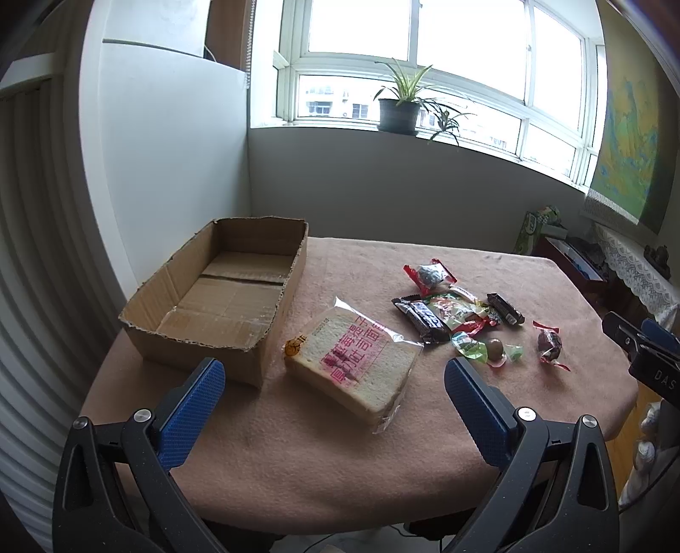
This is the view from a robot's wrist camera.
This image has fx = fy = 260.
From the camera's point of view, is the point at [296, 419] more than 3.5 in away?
yes

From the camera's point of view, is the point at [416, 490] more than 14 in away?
no

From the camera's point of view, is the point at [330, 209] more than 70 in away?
no

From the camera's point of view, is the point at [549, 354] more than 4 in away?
yes

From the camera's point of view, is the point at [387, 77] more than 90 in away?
no

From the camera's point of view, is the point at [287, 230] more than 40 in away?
no

